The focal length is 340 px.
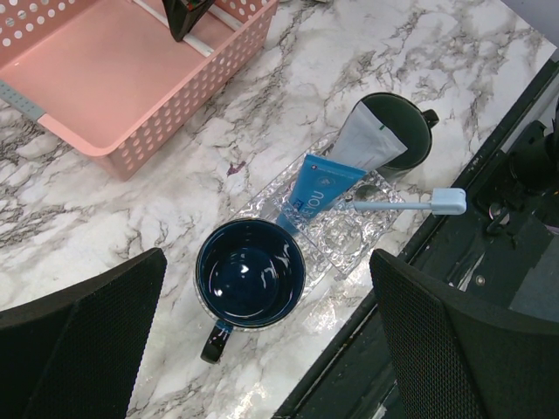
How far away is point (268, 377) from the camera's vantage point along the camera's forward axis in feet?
1.106

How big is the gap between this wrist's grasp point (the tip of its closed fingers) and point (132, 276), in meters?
0.055

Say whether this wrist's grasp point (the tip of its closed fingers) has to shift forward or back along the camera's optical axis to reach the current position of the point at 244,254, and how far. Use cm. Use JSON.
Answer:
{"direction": "forward", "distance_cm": 20.5}

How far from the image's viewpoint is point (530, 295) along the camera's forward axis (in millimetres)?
424

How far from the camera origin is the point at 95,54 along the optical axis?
0.404 metres

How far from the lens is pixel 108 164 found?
315 mm

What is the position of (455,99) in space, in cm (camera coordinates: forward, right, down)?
(50.6, 25.8, -17.1)

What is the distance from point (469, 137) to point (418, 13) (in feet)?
0.751

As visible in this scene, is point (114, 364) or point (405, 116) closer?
point (114, 364)

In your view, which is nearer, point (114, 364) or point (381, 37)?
point (114, 364)

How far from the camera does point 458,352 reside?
0.076 meters

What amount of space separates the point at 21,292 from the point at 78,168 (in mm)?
133

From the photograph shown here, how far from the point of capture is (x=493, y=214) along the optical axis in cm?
44.6

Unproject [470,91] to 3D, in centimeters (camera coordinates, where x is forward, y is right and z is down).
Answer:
(51.8, 28.7, -18.7)

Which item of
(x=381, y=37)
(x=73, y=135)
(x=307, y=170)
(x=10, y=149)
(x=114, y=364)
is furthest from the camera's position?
(x=381, y=37)

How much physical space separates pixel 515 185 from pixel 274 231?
370mm

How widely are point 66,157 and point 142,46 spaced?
16.9cm

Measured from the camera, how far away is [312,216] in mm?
308

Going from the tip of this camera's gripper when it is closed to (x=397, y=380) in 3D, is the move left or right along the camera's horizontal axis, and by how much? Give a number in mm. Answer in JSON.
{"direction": "right", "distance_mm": 46}

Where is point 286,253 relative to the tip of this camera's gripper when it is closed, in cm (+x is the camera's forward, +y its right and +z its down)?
(16.1, 1.0, 1.7)

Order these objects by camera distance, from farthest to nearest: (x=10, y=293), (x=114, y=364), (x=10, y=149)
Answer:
1. (x=10, y=149)
2. (x=10, y=293)
3. (x=114, y=364)

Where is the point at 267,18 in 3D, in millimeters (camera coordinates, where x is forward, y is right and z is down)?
(407, -18, -234)

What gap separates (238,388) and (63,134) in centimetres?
27.9

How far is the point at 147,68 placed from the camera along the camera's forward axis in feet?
1.356

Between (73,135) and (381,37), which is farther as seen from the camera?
(381,37)

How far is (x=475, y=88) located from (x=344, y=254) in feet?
1.311

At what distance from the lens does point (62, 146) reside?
36.6cm
